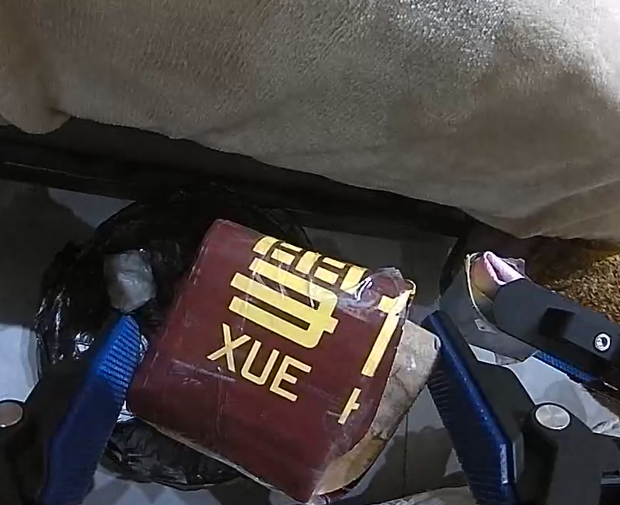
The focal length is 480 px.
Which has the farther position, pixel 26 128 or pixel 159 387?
pixel 26 128

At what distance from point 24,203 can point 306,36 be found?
413mm

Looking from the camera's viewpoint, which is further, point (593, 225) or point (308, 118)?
point (593, 225)

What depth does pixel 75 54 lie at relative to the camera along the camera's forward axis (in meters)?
0.134

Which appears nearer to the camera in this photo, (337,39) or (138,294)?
(337,39)

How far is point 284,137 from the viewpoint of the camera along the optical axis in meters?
0.202

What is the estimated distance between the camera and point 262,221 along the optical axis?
43.1cm

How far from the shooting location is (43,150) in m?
0.387

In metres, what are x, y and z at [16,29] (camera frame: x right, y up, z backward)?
(-0.088, 0.064, -0.113)

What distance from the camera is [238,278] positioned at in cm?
10.6

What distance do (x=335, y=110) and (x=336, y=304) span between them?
0.319ft

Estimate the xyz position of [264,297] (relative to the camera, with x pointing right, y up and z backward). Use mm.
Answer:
(-10, -10, -104)

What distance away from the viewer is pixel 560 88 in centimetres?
15.8

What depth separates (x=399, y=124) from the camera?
18.5cm

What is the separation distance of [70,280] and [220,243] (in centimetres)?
27.6

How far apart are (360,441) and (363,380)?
0.016 meters

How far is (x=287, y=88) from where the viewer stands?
0.159m

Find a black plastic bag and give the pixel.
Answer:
(93,300)
